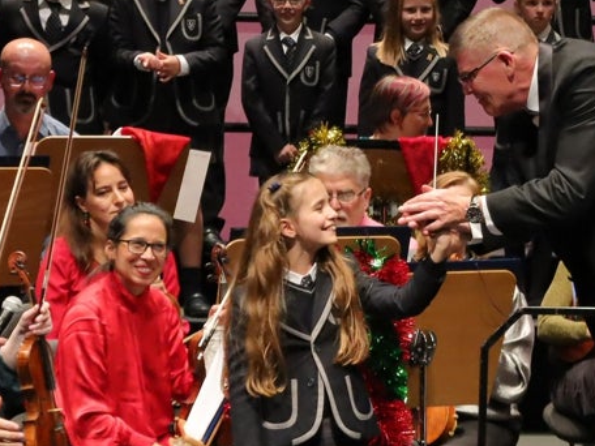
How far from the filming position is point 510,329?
1327 centimetres

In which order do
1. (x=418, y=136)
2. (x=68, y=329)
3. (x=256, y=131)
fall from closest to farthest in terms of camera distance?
(x=68, y=329)
(x=418, y=136)
(x=256, y=131)

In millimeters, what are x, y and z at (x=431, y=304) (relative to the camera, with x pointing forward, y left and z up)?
(11794, -377, -230)

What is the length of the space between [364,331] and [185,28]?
692cm

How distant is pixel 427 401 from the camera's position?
1205cm

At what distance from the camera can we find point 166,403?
12389 millimetres

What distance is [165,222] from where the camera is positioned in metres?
12.2

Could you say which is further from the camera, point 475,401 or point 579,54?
point 475,401

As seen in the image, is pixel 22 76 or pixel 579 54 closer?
pixel 579 54

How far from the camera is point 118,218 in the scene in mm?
12202

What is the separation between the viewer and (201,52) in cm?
1756

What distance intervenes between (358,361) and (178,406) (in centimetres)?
209

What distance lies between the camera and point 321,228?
34.9 ft

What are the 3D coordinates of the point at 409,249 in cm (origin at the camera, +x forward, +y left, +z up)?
(1206, -32, -8)

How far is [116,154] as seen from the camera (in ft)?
44.3

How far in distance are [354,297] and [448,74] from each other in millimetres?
6301

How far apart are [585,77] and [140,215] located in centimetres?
275

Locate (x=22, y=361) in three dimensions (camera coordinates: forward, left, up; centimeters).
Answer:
(1091, 71, -36)

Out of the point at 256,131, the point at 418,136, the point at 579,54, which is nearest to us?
the point at 579,54

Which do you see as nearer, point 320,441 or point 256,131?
point 320,441

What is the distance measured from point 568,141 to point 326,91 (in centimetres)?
788

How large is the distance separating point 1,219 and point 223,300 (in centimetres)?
121

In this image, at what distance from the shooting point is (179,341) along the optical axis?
1239cm
